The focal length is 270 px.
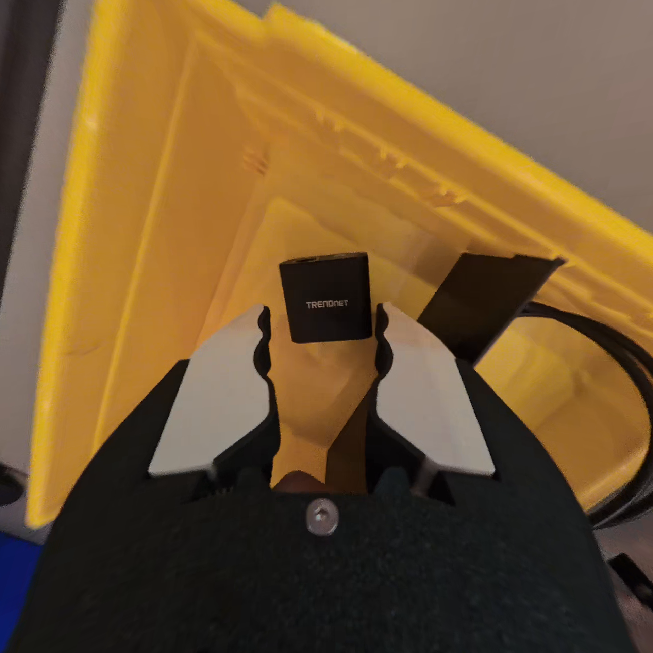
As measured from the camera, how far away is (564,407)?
0.200 meters

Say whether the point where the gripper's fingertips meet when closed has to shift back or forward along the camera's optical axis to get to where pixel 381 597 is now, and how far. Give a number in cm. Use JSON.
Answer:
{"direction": "back", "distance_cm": 10.3}

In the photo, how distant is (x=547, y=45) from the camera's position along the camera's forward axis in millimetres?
133

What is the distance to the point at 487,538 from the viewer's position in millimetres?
46

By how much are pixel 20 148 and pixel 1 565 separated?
450 millimetres

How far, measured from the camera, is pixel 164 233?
0.112 m

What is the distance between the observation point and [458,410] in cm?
7.3

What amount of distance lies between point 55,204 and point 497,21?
0.875 ft

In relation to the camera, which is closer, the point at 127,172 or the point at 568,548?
the point at 568,548

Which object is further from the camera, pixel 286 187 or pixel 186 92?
pixel 286 187

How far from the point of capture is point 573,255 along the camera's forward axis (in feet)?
0.300

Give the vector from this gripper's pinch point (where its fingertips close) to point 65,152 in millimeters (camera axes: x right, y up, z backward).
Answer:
(-154, 94, -20)

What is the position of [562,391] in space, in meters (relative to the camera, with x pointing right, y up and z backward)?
(0.171, -0.047, -0.199)

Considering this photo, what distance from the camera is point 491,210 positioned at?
0.092m

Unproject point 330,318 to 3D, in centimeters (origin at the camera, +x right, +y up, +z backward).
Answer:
(0.3, 0.5, -16.7)

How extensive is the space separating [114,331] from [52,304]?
0.028 meters

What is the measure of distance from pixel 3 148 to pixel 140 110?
17.2cm

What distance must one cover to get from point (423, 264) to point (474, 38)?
4.30 inches

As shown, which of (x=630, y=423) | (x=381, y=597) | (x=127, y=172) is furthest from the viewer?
(x=630, y=423)

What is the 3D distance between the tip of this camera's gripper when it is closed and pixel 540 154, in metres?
0.145

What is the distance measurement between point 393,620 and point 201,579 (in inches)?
1.14

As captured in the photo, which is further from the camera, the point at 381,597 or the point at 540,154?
the point at 540,154

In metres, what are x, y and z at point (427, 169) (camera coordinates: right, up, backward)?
(0.032, 0.050, -0.087)

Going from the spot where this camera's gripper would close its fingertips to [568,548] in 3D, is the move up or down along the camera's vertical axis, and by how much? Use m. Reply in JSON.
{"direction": "down", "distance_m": 0.049}

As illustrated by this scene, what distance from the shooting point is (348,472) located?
7.01 inches

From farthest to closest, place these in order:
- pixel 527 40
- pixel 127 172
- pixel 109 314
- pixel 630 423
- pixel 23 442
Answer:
pixel 23 442
pixel 630 423
pixel 527 40
pixel 109 314
pixel 127 172

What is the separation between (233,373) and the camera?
0.085m
